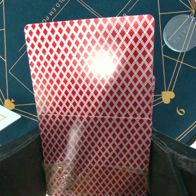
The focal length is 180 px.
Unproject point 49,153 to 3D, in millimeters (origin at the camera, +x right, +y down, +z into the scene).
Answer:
(-29, 33, 104)

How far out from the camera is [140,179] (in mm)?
99

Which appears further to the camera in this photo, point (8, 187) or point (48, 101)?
point (48, 101)

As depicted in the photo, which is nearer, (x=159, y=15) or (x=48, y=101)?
(x=48, y=101)

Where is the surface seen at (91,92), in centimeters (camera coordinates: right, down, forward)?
(-0.4, -0.3, 9.2)

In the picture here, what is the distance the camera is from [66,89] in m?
0.09

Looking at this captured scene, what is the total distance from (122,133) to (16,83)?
0.956ft

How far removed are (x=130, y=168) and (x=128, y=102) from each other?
0.04m

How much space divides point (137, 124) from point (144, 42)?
4.1cm

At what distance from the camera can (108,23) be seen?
8.2 centimetres

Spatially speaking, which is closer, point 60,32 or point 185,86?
point 60,32

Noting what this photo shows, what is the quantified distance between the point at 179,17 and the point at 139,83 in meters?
0.29

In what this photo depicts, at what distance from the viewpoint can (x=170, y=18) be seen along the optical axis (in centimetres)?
31.6

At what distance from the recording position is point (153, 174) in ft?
0.30

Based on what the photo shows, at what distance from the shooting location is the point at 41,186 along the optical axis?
10.2cm

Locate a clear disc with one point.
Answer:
(182, 32)

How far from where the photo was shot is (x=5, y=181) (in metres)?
0.06

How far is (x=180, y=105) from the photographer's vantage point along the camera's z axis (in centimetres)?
31.0
